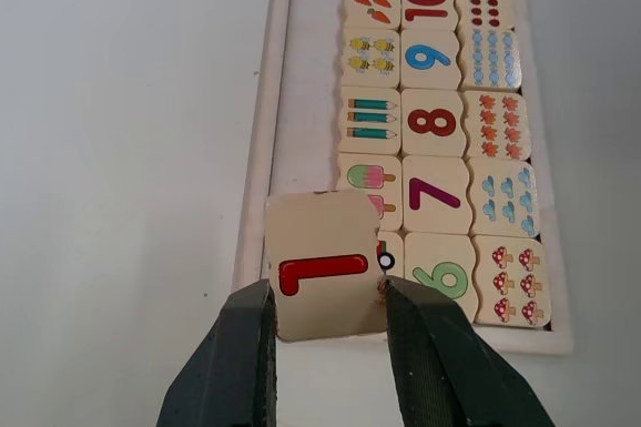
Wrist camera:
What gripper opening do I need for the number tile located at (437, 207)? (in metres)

About 0.026 metres.

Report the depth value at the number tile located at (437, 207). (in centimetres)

About 18.0 centimetres from the camera.

